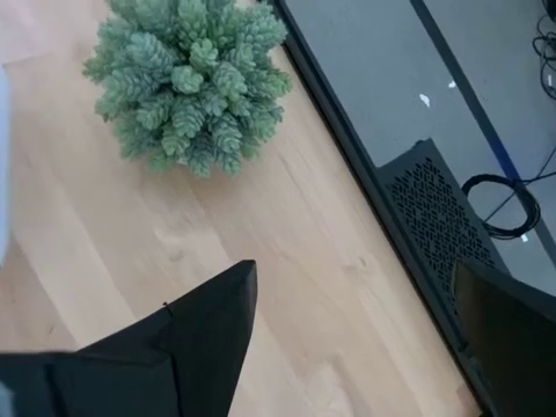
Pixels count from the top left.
Best lateral move for the gripper to clear the pale-green spiky ball: right.
The vertical direction in the image that takes the gripper away from the pale-green spiky ball is down.
